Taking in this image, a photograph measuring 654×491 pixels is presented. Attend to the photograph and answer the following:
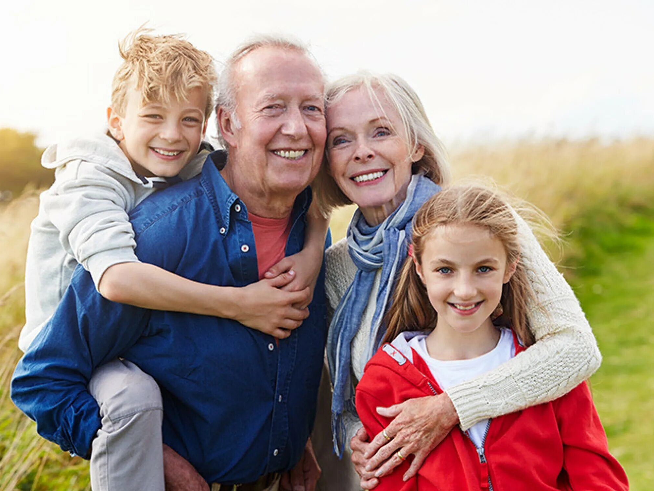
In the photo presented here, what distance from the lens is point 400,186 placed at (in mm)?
2837

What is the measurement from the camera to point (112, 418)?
2.35 meters

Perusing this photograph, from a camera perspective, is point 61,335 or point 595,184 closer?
point 61,335

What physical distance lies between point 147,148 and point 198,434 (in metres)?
1.16

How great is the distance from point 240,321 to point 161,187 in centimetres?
68

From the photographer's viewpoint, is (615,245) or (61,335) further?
(615,245)

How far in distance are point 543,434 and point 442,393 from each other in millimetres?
353

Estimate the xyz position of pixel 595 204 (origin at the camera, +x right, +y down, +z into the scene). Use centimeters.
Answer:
(381, -58, 993)

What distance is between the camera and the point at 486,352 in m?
2.52

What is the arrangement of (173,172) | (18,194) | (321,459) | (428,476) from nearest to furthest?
(428,476) → (173,172) → (321,459) → (18,194)

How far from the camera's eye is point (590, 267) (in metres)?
9.01

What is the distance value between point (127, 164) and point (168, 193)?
196mm

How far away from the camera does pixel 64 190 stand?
2.51 metres

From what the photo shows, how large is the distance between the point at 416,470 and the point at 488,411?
1.06ft

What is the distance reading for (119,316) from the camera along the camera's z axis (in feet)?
8.12

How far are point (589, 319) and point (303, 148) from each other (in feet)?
20.4

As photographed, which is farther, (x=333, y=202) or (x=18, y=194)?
(x=18, y=194)

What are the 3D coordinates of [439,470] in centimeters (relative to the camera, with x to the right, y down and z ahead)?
(38, 76, 234)

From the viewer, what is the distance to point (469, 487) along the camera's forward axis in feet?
7.38

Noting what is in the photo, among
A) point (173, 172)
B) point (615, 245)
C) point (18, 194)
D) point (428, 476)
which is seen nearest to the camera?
point (428, 476)

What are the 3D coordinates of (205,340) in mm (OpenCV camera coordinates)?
(-463, 362, 2606)

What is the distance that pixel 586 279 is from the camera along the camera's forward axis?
29.2 feet

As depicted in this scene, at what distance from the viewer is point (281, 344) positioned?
2759 mm
